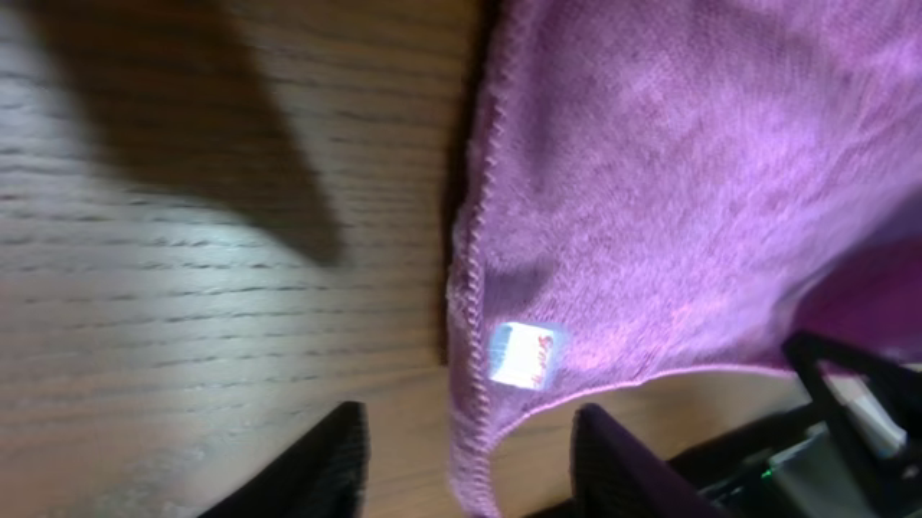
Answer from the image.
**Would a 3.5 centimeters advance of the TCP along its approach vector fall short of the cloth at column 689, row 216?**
yes

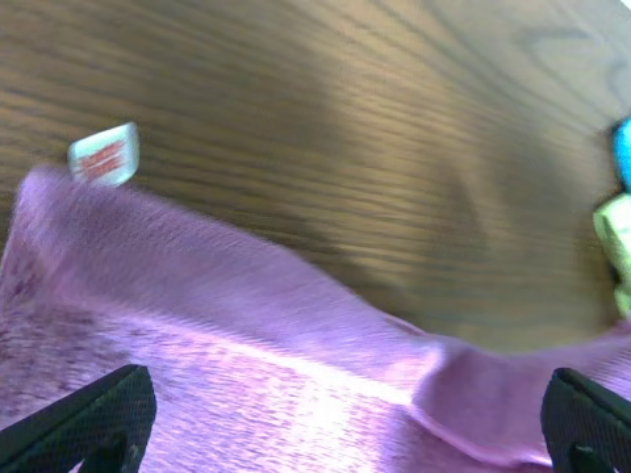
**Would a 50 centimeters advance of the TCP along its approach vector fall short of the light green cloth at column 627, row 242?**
no

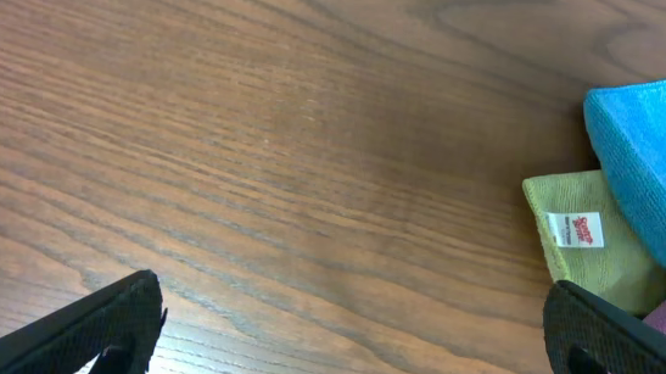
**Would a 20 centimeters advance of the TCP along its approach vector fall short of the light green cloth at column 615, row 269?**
no

